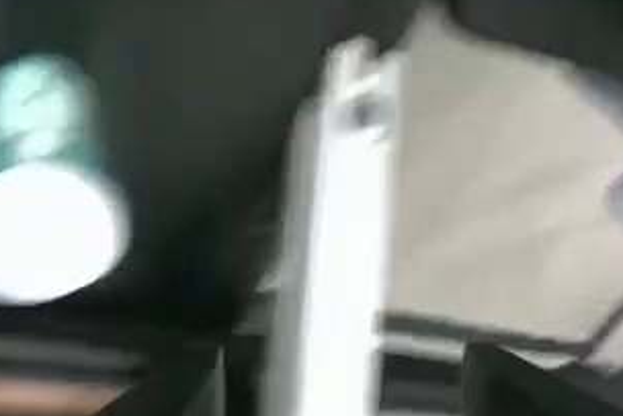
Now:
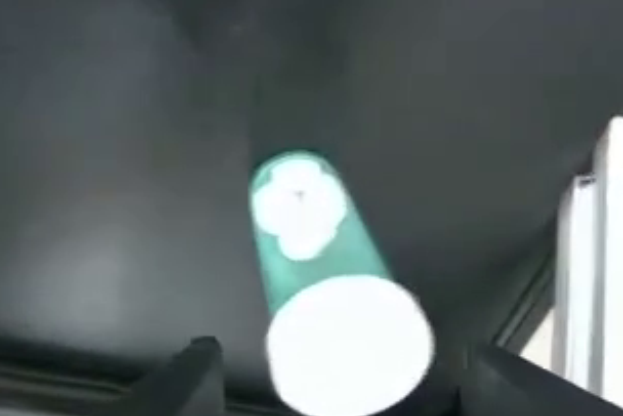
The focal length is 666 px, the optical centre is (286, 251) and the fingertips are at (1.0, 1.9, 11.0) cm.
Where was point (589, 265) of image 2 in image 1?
[310, 180]
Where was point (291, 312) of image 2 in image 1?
out of view
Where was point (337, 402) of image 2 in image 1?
[31, 282]
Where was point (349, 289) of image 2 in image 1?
[33, 178]
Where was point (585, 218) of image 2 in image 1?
[310, 138]
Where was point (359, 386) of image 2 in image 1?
[51, 267]
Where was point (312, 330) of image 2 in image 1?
[2, 212]
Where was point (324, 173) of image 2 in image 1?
[60, 79]
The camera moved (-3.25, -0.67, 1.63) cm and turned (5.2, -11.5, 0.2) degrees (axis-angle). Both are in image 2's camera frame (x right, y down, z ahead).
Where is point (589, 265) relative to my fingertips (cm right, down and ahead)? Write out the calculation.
Same point in image 1: (310, 180)
Lens distortion: small
With the camera's turn undone = (310, 180) rotated by (-5.2, 11.5, -0.2) degrees = (446, 239)
Disparity in x = 446 - 589 = -143 px
Pixels from centre = 446 - 286 = 160 px
Depth = (focal length * move right - pixels from centre * move ahead) / disparity = (666 * (-3.25) - 160 * 1.63) / (-143) = (-2164.5 - 260.8) / (-143) = -2425.3 / (-143) = 17.0 cm
Right of the camera = (x - centre x) * depth / focal length = (589 - 286) * 17.0 / 666 = 7.7 cm
Down from the camera = (y - centre y) * depth / focal length = (265 - 251) * 17.0 / 666 = 0.4 cm
Offset = (right, down, depth) - fingertips = (7.7, 0.4, 17.0) - (1.0, 1.9, 11.0) = (6.7, -1.5, 6.0) cm
Between the fingers? no
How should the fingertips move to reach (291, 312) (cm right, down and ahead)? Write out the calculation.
Same point in image 1: out of view, so can't triangulate
Estimated depth: about 11.3 cm
Right of the camera = (x - centre x) * depth / focal length = (291 - 286) * 11.3 / 666 = 0.1 cm
Down from the camera = (y - centre y) * depth / focal length = (312 - 251) * 11.3 / 666 = 1.0 cm
Offset = (right, down, depth) - fingertips = (0.1, 1.0, 11.3) - (1.0, 1.9, 11.0) = (-0.9, -0.9, 0.3) cm
Between the fingers? maybe
